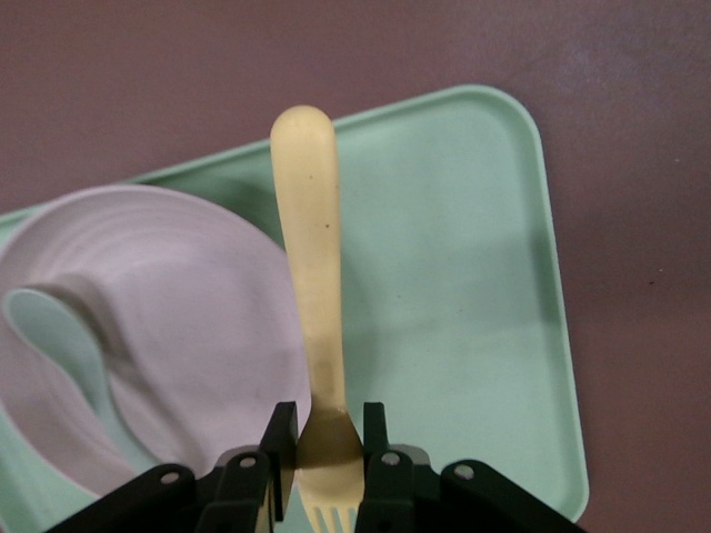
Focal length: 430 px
The distance between the lens and the fork at (311, 290) is 0.135 meters.
The distance separating point (549, 231) and the fork at (311, 290) is roughly 0.133 meters.
The extra depth of point (457, 40) over point (271, 456) is 0.073 meters.
